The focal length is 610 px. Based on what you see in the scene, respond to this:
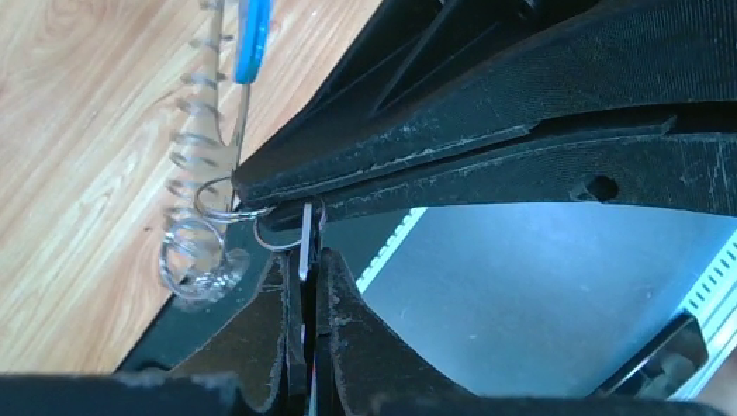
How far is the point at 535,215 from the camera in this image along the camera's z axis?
0.559 m

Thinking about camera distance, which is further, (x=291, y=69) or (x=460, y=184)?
(x=291, y=69)

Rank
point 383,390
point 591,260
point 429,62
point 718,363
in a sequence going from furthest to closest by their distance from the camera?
1. point 718,363
2. point 591,260
3. point 429,62
4. point 383,390

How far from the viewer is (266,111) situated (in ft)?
1.405

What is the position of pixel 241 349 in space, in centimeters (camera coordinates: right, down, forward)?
(-1.8, 2.0, 8.4)

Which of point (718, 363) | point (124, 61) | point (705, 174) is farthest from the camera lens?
point (718, 363)

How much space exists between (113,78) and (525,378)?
47.3 centimetres

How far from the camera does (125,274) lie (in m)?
0.422

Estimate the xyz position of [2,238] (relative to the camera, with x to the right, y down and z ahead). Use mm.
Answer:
(-241, 20, 379)

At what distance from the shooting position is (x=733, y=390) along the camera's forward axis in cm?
76.8

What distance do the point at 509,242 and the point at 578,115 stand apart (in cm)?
44.4

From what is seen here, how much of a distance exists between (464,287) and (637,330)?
0.778 ft

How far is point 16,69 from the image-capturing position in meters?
0.352

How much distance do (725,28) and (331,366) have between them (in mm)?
79

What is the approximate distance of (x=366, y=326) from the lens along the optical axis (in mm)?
97

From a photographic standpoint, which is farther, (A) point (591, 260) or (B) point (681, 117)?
(A) point (591, 260)

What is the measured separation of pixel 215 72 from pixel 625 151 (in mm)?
332

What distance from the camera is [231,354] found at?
0.082 metres

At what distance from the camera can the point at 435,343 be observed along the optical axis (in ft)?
1.829

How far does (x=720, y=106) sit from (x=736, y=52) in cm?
1.6

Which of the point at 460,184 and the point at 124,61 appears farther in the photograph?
the point at 124,61

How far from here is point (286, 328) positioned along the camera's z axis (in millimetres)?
93

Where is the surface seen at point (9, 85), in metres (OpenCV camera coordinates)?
(-0.222, -0.076, 0.353)
